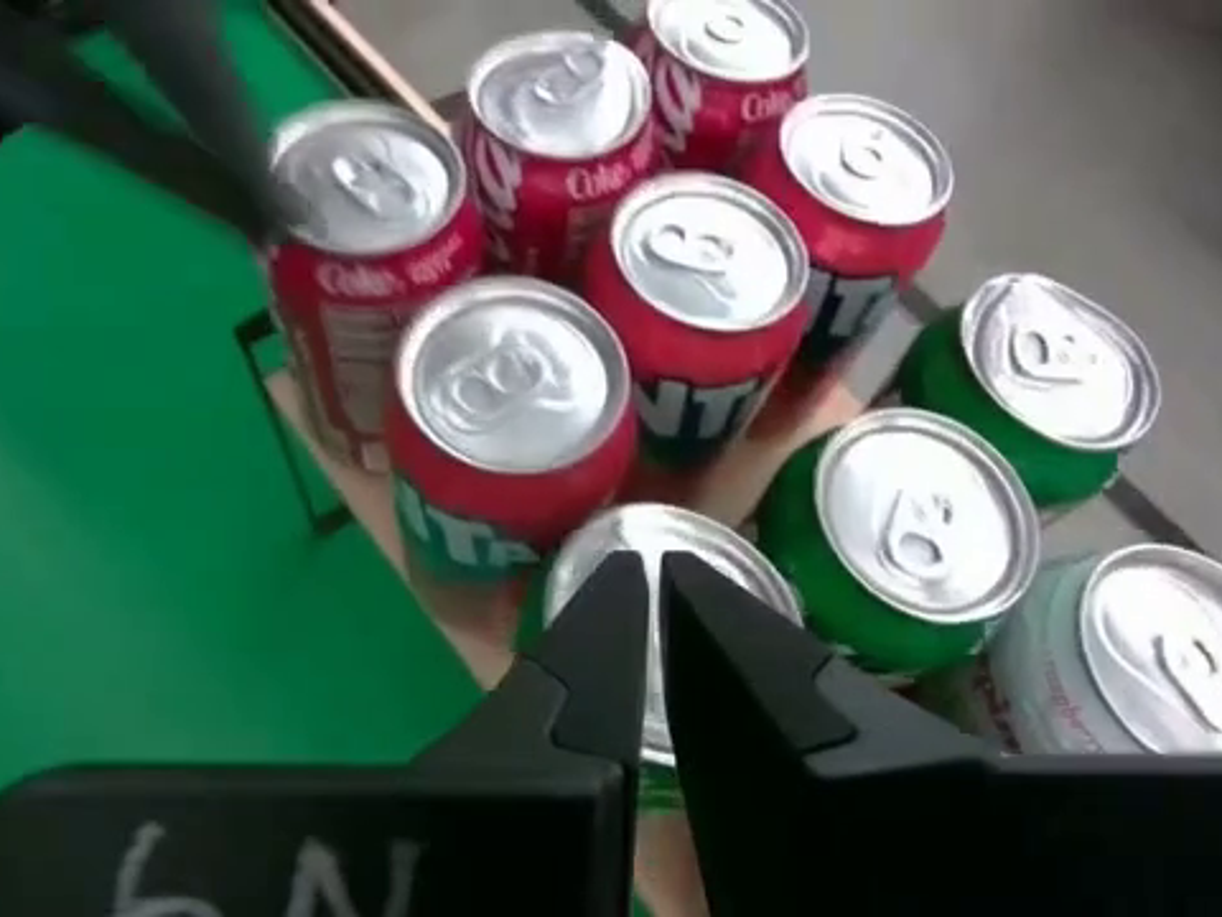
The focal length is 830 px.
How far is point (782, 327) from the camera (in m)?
0.216
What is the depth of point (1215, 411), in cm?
167.6
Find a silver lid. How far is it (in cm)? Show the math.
Position in the image: (930, 523)
Endpoints: (840, 429), (1013, 602)
Apparent span = √((1013 - 840)² + (602 - 429)²) = 245 px
Actual span ≈ 5.4 cm
Depth = focal length × actual span / apparent span = 830 × 5.4 / 245 = 18.3 cm
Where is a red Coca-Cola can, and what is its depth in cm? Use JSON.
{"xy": [385, 243], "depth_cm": 20.6}
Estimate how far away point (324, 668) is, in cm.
41.7
